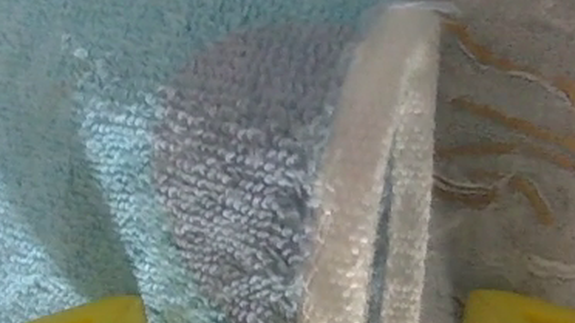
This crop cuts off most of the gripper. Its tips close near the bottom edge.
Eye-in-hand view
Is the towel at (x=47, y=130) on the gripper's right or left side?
left
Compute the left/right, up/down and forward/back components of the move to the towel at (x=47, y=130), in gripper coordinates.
left by 4.1 cm; up by 2.6 cm; forward by 1.5 cm
